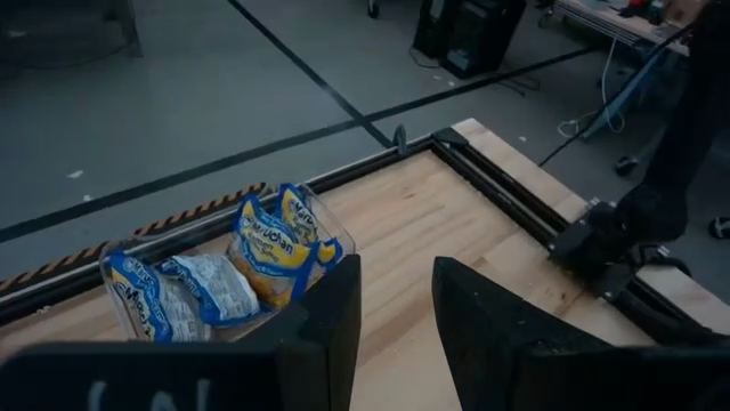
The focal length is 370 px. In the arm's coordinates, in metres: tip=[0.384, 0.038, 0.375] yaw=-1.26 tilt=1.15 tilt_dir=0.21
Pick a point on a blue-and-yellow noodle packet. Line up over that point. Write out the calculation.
Blue-and-yellow noodle packet: pixel (157, 300)
Where the gripper would land: below the picture
Offset right in the picture ≈ -0.169 m
Offset up in the picture ≈ 0.137 m
Picture right, in the arm's axes = (cos(yaw), sin(yaw)) = (cos(-1.26), sin(-1.26)) = (0.306, -0.952)
Picture up, in the arm's axes = (-sin(yaw), cos(yaw)) = (0.952, 0.306)
Move = offset right · picture right + offset up · picture up = -0.169 · (0.306, -0.952) + 0.137 · (0.952, 0.306) = (0.079, 0.203) m
Goal = tip + move = (0.384, 0.038) + (0.079, 0.203) = (0.463, 0.241) m
Distance to move = √(0.079² + 0.203²) = 0.218 m
Already lined up (within 0.02 m)? 0.218 ≥ 0.02, so no
